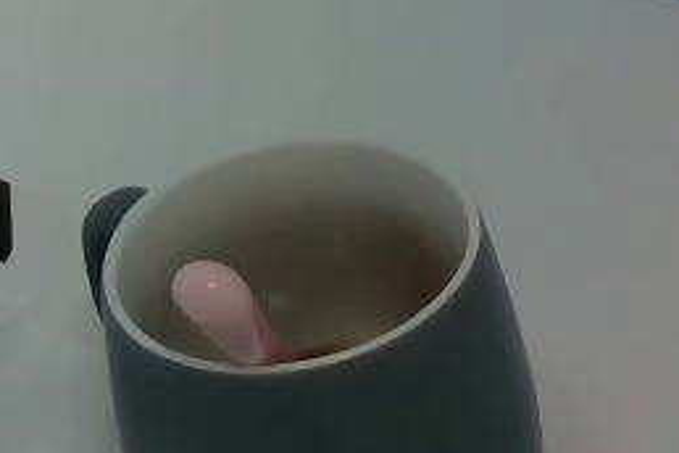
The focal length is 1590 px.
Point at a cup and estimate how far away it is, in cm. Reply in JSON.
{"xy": [322, 430], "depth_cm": 30.3}
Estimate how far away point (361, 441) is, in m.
0.30
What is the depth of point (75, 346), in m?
0.45
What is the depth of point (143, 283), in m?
0.34
